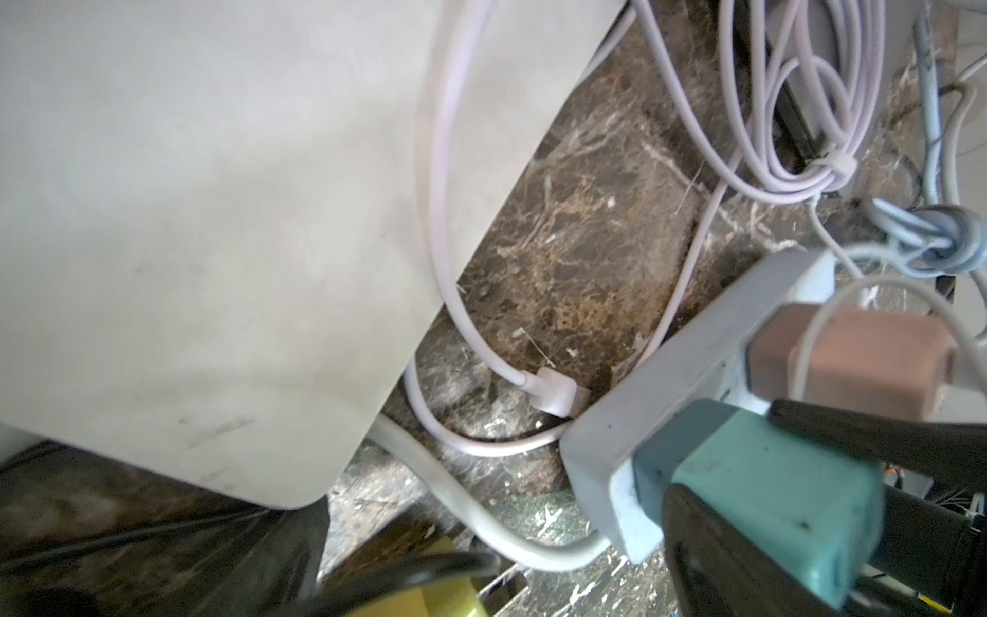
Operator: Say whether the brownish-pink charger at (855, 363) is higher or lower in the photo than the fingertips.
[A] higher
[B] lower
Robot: [A]
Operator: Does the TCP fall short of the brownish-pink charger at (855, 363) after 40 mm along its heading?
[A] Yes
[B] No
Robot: [B]
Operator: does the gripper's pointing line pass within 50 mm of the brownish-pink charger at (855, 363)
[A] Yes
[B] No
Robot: [B]
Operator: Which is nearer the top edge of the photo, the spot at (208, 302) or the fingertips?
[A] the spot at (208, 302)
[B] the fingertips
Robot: [A]
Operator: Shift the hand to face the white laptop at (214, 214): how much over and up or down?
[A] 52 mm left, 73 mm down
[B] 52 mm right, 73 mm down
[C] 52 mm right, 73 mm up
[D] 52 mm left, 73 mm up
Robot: [D]
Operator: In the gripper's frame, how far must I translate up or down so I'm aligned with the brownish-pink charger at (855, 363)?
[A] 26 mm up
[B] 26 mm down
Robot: [A]
